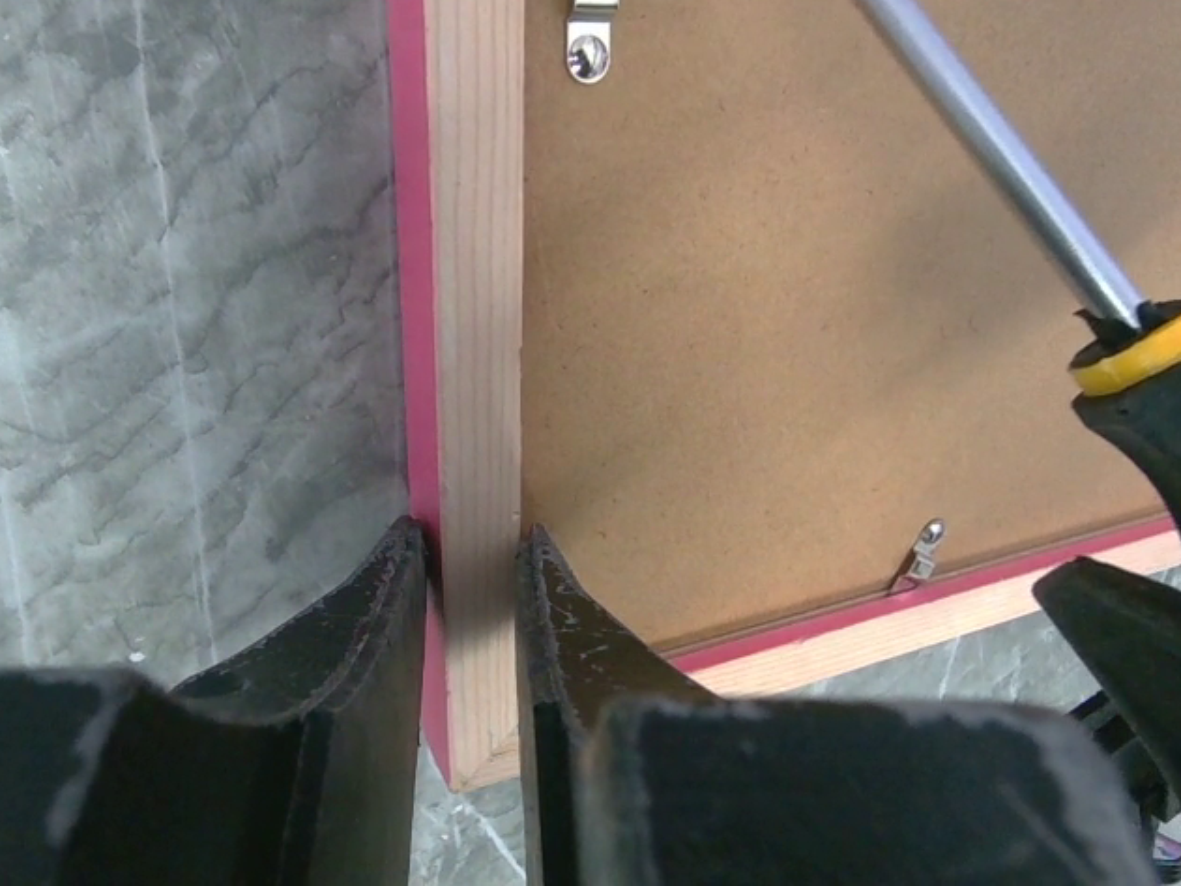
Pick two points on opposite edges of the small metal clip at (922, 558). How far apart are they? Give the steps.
Actual span ≈ 1.9 cm
Opposite edges: (903, 591), (943, 524)
Apparent span = sqrt((943 - 903)^2 + (591 - 524)^2) = 78 px
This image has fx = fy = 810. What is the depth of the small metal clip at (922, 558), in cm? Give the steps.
Distance = focal length * actual span / apparent span = 810 * 1.9 / 78 = 19.7 cm
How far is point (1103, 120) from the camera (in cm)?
17.2
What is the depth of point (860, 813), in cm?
3.1
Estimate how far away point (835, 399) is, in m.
0.171
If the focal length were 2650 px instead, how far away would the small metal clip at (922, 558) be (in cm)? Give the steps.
Distance = focal length * actual span / apparent span = 2650 * 1.9 / 78 = 64.6 cm
